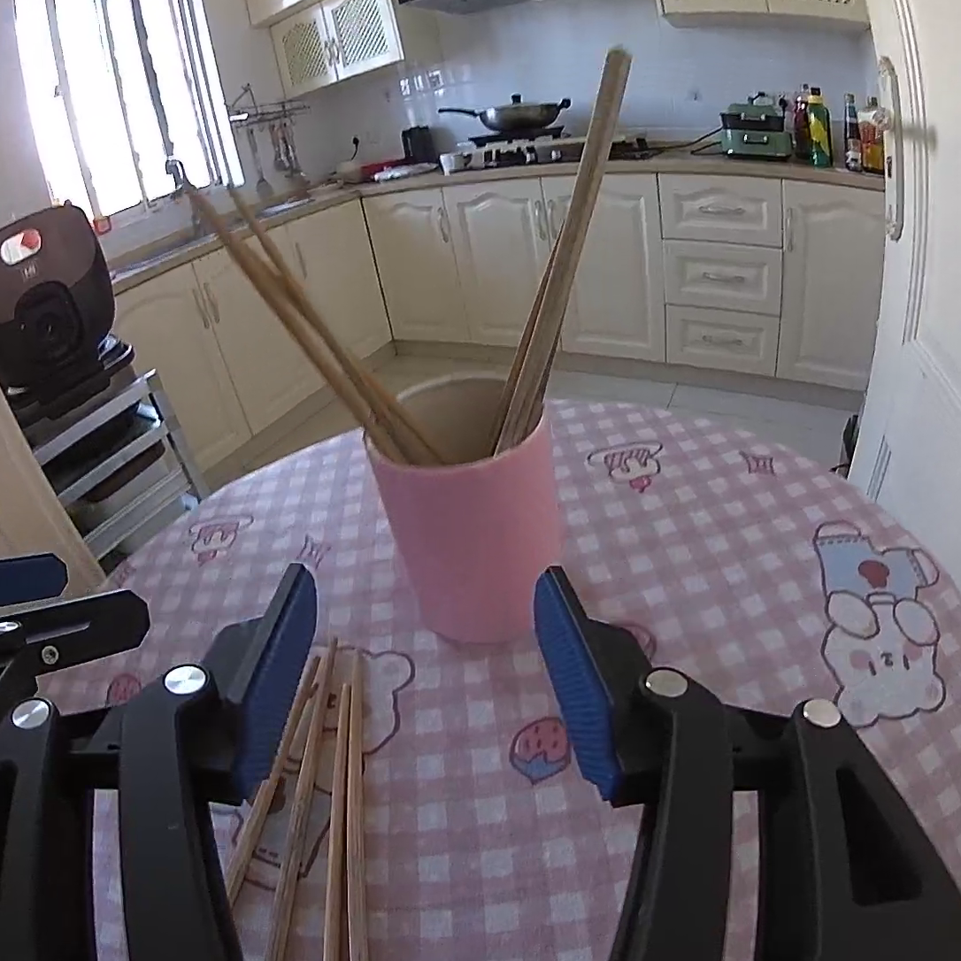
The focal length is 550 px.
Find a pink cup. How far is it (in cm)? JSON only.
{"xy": [476, 529], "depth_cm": 21.5}
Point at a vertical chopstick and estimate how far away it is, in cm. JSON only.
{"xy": [240, 861], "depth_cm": 16.6}
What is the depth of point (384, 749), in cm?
21.3
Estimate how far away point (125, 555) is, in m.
0.909
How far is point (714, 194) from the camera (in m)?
1.356
